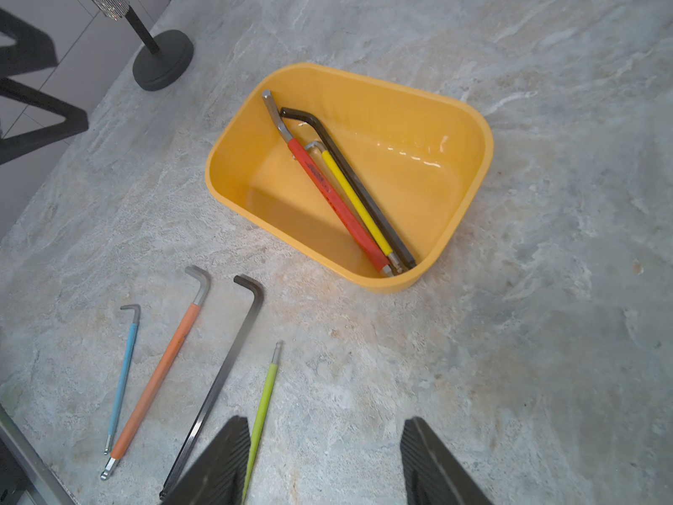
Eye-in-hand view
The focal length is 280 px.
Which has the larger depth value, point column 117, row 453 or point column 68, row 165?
Point column 68, row 165 is the more distant one.
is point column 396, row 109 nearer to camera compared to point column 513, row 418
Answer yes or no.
no
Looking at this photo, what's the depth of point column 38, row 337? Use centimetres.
About 36.8 centimetres.
